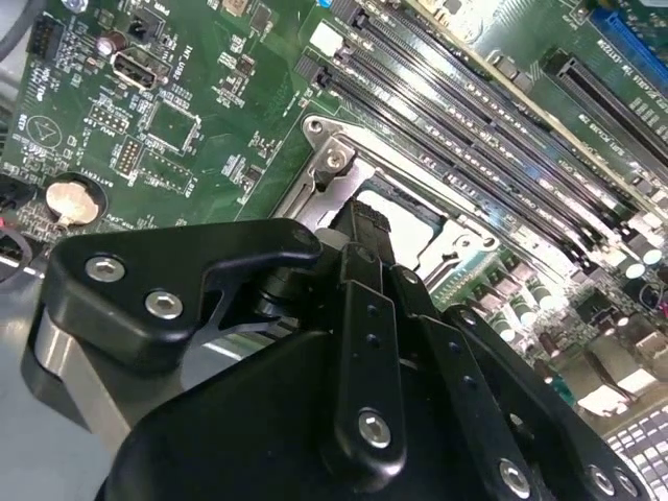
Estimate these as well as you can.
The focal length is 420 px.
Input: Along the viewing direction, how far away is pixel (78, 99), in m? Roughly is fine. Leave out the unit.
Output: 0.15
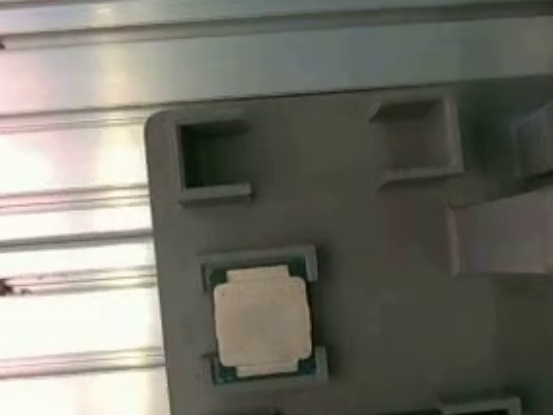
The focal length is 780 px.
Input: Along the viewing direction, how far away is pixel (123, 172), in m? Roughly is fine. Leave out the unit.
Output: 0.37
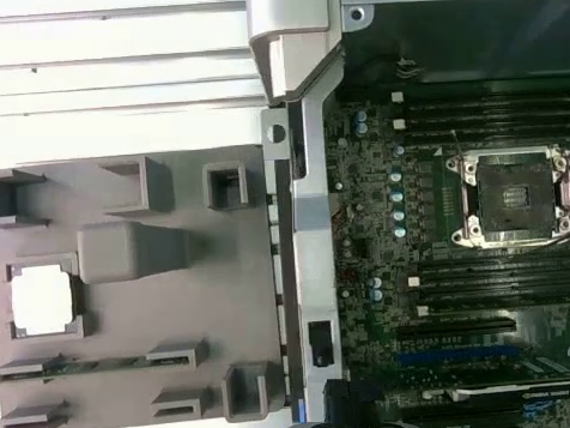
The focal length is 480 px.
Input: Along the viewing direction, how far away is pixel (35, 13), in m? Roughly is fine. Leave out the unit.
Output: 0.40
